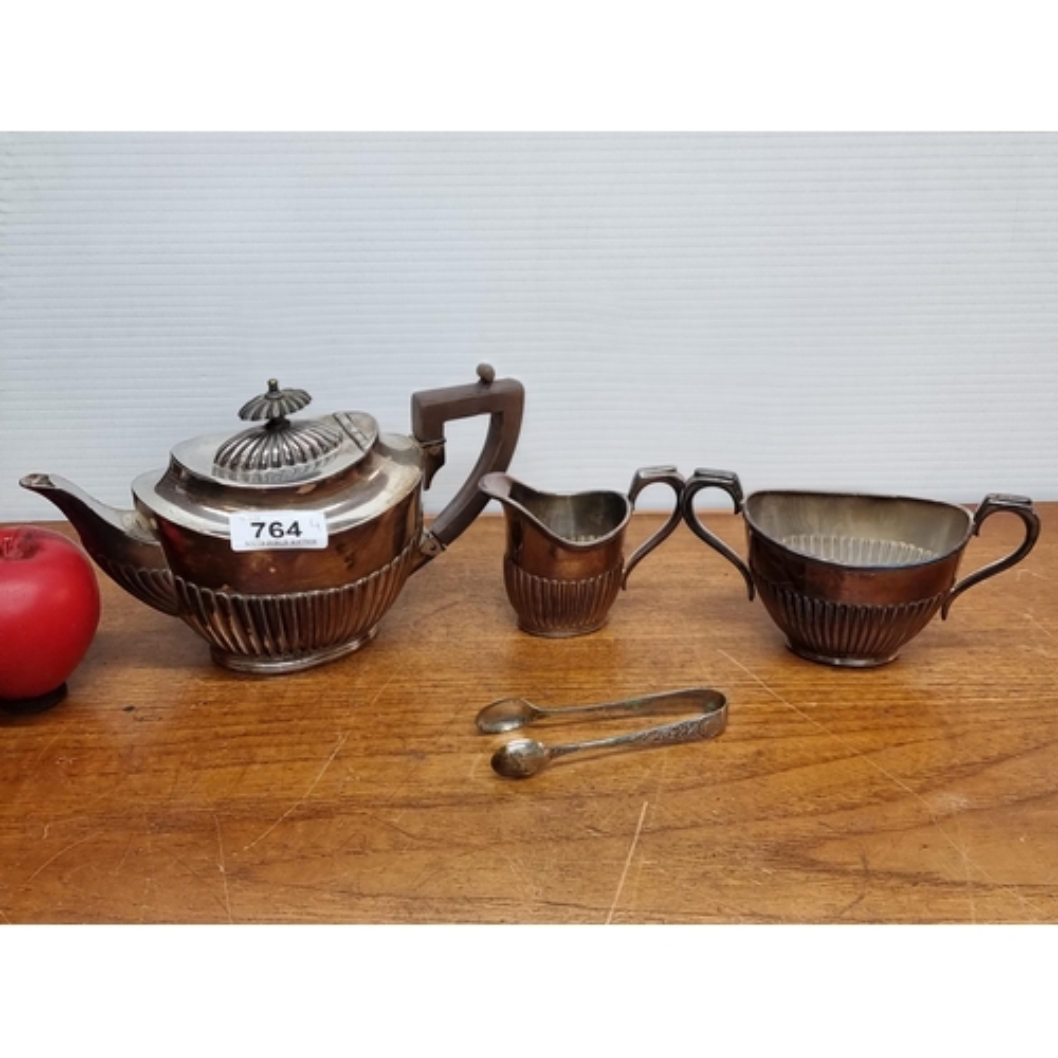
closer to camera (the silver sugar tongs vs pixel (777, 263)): the silver sugar tongs
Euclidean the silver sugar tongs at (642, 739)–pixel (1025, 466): 0.42m
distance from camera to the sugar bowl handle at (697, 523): 0.94m
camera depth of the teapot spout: 0.89m
